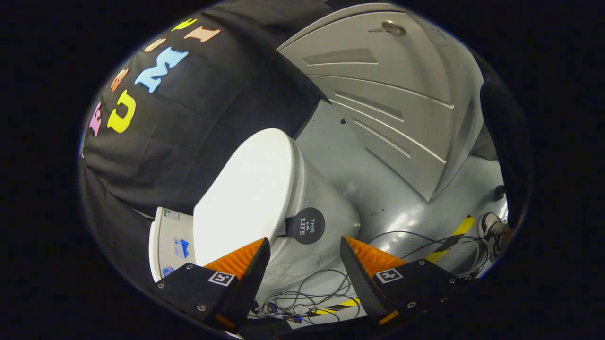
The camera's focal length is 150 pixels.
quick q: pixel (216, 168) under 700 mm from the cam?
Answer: No.
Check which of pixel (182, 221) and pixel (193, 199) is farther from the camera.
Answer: Pixel (193, 199).
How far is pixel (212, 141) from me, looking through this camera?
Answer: About 827 mm.
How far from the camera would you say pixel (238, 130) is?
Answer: About 890 mm.
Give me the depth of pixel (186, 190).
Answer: About 863 mm.
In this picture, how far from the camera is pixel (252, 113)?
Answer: About 881 mm.
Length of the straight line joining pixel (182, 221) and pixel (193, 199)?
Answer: About 706 mm.
